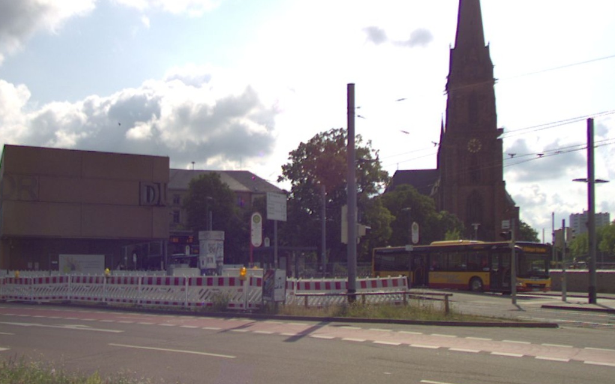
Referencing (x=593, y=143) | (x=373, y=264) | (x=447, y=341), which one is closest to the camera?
(x=447, y=341)

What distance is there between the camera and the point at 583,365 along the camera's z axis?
31.7ft

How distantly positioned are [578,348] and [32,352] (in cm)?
994

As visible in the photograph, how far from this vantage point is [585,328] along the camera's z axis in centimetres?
1625

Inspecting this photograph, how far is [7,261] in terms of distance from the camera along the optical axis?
32113mm

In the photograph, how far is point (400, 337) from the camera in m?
12.7

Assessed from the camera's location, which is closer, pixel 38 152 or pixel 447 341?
pixel 447 341

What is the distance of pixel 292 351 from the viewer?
1022cm

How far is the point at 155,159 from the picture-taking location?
33815 millimetres

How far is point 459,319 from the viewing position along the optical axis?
16.4 metres

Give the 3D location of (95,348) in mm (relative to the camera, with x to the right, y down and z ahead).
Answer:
(-3861, 2774, 10362)

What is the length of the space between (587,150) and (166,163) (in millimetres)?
20671

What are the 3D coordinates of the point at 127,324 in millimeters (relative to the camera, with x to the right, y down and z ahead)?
(-4609, 3283, 14713)

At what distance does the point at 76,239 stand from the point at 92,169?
384 cm

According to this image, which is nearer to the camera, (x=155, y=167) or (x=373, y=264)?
(x=155, y=167)

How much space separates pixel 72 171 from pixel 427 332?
23.8 m

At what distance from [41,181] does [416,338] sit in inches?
960

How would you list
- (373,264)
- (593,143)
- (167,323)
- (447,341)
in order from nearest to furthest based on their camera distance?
1. (447,341)
2. (167,323)
3. (593,143)
4. (373,264)

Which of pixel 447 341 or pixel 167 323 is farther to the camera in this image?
pixel 167 323

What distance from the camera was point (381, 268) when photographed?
4089 cm

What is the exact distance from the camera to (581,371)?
9170 mm

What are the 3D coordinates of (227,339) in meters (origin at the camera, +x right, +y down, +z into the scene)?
(-1.59, 2.86, 11.68)

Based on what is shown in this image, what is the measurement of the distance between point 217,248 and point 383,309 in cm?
936
